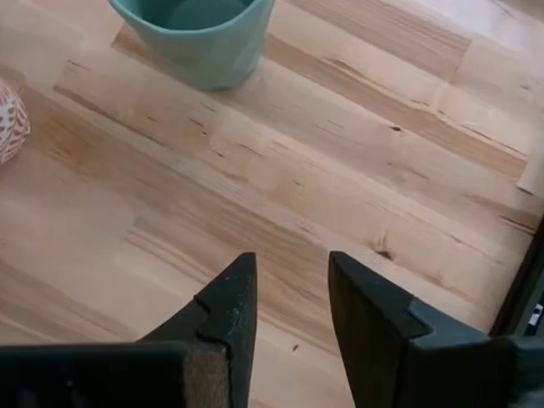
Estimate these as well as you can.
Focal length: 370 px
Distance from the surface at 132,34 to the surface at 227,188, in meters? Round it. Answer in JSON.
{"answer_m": 0.13}
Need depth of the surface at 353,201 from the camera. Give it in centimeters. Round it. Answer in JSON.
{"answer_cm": 26}
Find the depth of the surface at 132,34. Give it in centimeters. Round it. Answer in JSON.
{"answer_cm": 26}
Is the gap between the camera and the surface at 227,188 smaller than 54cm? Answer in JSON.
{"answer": true}
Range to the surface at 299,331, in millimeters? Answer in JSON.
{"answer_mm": 257}
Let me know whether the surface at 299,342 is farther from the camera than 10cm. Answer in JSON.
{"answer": true}
